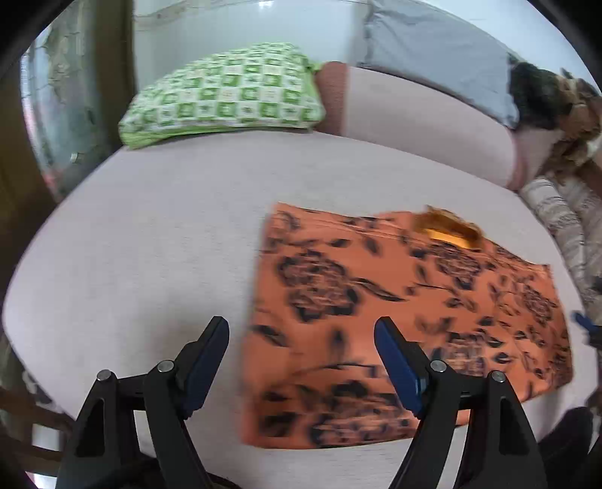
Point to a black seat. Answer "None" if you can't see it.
None
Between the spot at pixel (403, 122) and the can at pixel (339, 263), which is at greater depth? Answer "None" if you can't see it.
None
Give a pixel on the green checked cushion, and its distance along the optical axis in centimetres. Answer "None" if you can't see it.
(226, 97), 41.0 centimetres
